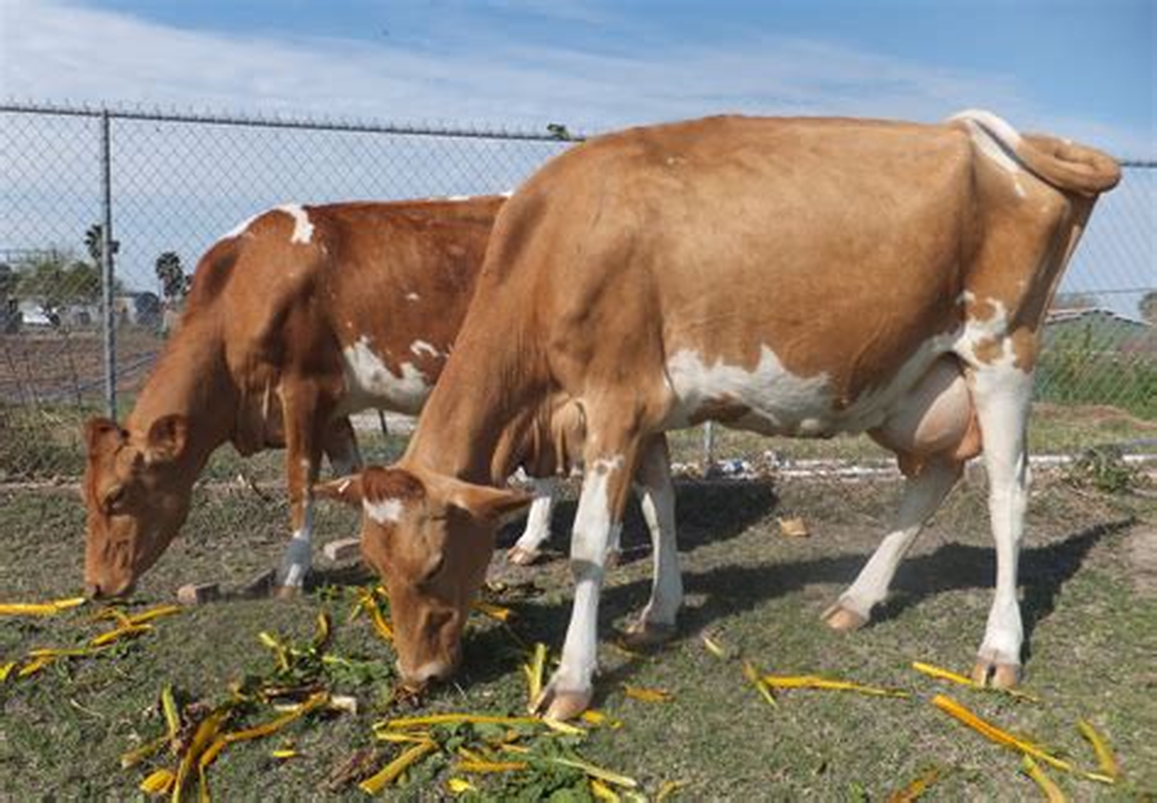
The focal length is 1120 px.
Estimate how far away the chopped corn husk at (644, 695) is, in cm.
469.5
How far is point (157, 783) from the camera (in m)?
4.074
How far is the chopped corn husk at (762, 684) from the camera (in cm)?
478.9
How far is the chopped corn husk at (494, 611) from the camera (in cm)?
553.3
